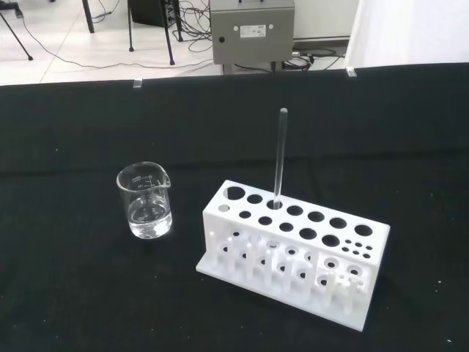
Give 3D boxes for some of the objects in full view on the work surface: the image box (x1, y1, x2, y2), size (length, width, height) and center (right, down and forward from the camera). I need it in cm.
white test tube rack: [196, 180, 390, 331], [22.5, 10.1, 9.0], [7.1, 9.7, 58.8] cm
clear glass beaker: [117, 161, 172, 239], [7.1, 6.7, 9.7], [-12.8, 3.7, 66.2] cm

